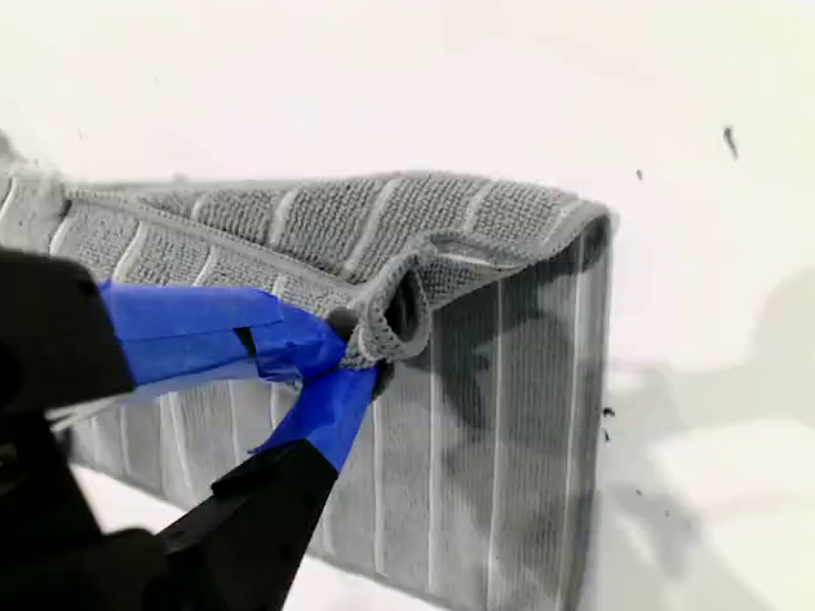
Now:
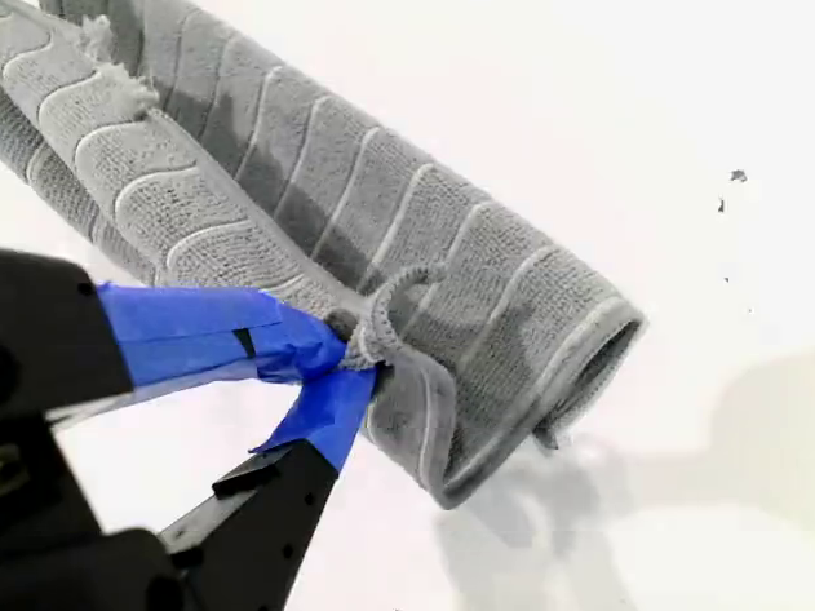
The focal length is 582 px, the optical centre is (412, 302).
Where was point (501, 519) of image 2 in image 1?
out of view
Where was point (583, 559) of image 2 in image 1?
out of view
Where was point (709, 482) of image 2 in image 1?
out of view
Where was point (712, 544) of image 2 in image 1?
out of view
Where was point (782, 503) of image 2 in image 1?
out of view
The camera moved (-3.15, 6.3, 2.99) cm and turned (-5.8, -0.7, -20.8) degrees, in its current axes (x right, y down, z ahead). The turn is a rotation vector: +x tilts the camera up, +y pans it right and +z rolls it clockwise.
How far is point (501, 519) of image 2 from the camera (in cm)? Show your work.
Match in image 1: out of view, so can't triangulate
Depth ~ 20.8 cm
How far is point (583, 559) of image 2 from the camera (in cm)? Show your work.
Match in image 1: out of view, so can't triangulate
Depth ~ 19.6 cm
